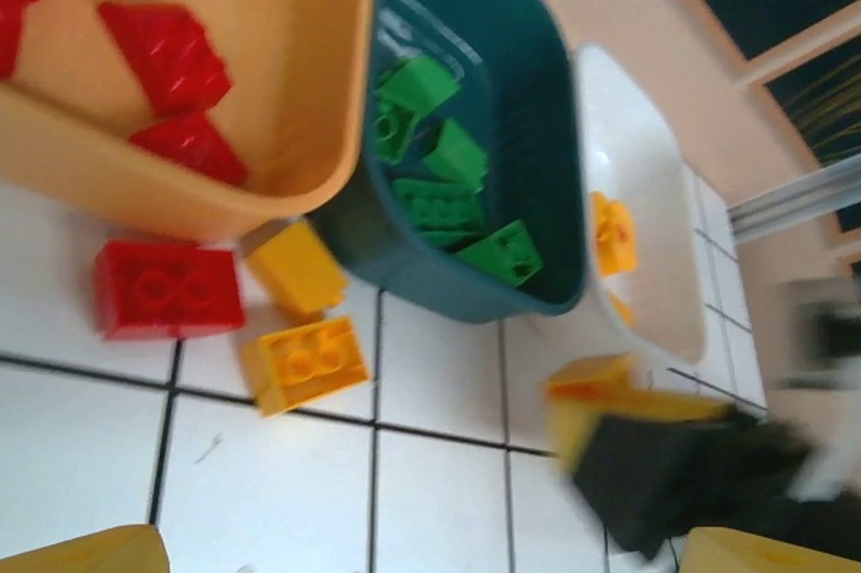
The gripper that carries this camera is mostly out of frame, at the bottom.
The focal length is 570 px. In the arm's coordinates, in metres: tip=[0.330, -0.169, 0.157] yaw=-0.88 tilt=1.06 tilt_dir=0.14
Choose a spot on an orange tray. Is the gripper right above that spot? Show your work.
Orange tray: at (49, 129)
Where the gripper would land: (129, 560)
Error right in the picture ≈ -0.061 m
Error up in the picture ≈ 0.108 m
Picture right, in the arm's axes = (cos(yaw), sin(yaw)) = (cos(-0.88), sin(-0.88)) = (0.637, -0.771)
Picture up, in the arm's axes = (-sin(yaw), cos(yaw)) = (0.771, 0.637)
Move = error right * picture right + error up * picture up = -0.061 * (0.637, -0.771) + 0.108 * (0.771, 0.637) = (0.044, 0.116) m
Goal = tip + move = (0.330, -0.169) + (0.044, 0.116) = (0.374, -0.053) m
Length of the move = sqrt(0.044^2 + 0.116^2) = 0.124 m
Lined up (within 0.02 m)? 0.124 >= 0.02, so no
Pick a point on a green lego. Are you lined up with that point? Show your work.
Green lego: at (457, 161)
Where the gripper would land: (129, 560)
Error right in the picture ≈ 0.143 m
Error up in the picture ≈ 0.234 m
Picture right, in the arm's axes = (cos(yaw), sin(yaw)) = (cos(-0.88), sin(-0.88)) = (0.637, -0.771)
Picture up, in the arm's axes = (-sin(yaw), cos(yaw)) = (0.771, 0.637)
Move = error right * picture right + error up * picture up = 0.143 * (0.637, -0.771) + 0.234 * (0.771, 0.637) = (0.272, 0.039) m
Goal = tip + move = (0.330, -0.169) + (0.272, 0.039) = (0.602, -0.130) m
Length of the move = sqrt(0.272^2 + 0.039^2) = 0.275 m
Lined up (within 0.02 m)? 0.275 >= 0.02, so no
